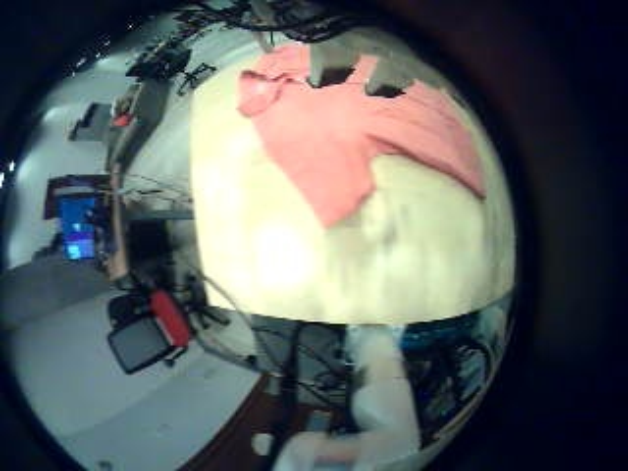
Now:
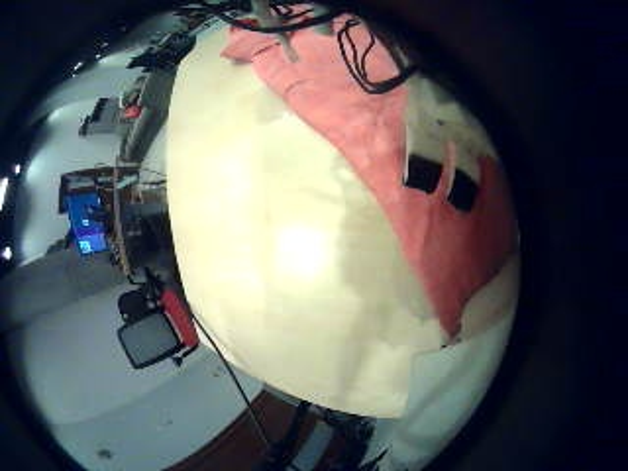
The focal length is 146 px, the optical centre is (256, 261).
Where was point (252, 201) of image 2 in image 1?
[257, 199]
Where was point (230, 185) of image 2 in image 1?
[246, 192]
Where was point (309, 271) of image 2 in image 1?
[283, 225]
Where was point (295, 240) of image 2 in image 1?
[277, 213]
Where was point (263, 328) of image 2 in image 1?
[264, 264]
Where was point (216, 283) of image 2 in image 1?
[234, 245]
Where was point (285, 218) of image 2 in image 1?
[272, 205]
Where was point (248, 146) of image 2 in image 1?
[255, 174]
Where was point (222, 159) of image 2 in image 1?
[241, 179]
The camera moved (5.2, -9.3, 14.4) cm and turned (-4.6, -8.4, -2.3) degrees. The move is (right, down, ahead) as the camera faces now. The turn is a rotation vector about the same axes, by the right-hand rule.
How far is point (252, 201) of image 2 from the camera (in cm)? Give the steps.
In image 1: (257, 199)
Lens distortion: small
Corrected for the turn = (257, 199) rotated by (4.6, 8.4, 2.3) degrees = (282, 184)
Parallax in x = 282 - 252 = 30 px
Pixels from centre = 282 - 256 = 26 px
Depth = (focal length * move right - pixels from centre * move ahead) / parallax = (146 * 5.2 - 26 * 14.4) / 30 = (759.2 - 374.4) / 30 = 384.8 / 30 = 12.8 cm
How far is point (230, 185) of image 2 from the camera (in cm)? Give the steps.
In image 1: (246, 192)
Lens distortion: small
Corrected for the turn = (246, 192) rotated by (4.6, 8.4, 2.3) degrees = (271, 177)
Parallax in x = 271 - 230 = 41 px
Pixels from centre = 271 - 256 = 15 px
Depth = (focal length * move right - pixels from centre * move ahead) / parallax = (146 * 5.2 - 15 * 14.4) / 41 = (759.2 - 216) / 41 = 543.2 / 41 = 13.2 cm
